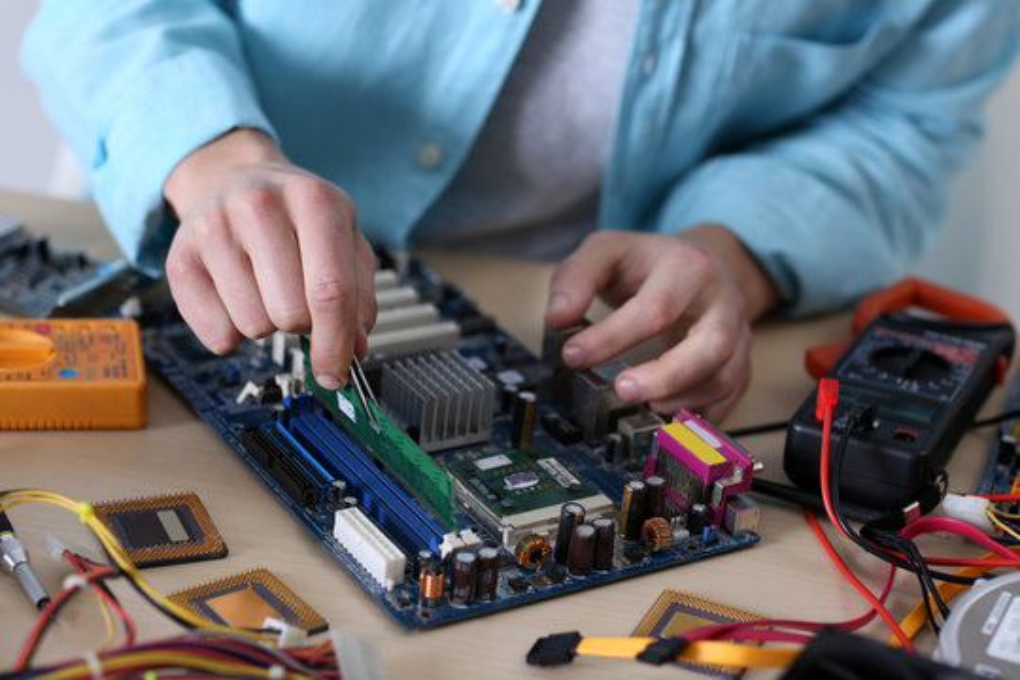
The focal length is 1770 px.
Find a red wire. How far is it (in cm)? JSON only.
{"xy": [824, 480], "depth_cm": 80.0}
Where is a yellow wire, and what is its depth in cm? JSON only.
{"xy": [694, 652], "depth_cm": 68.2}
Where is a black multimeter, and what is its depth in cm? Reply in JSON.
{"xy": [905, 405], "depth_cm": 85.9}
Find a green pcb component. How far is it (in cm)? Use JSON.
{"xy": [388, 444], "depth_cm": 76.7}
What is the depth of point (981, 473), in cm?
88.6
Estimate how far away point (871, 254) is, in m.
1.06
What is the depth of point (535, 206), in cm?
111.3
